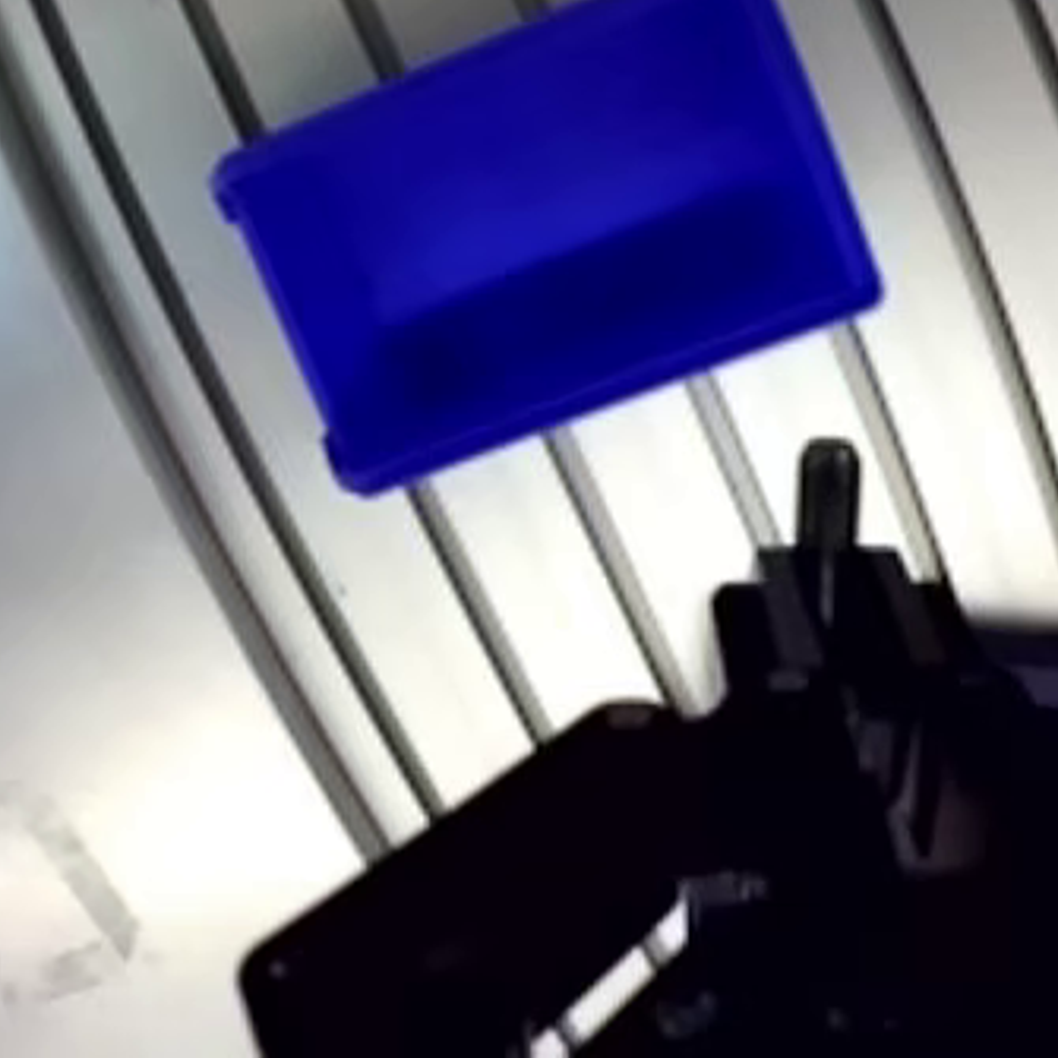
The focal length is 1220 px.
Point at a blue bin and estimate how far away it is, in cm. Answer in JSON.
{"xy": [551, 222], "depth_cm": 37.8}
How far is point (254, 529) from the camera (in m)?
0.41
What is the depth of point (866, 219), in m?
0.38
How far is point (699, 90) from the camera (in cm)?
36.5
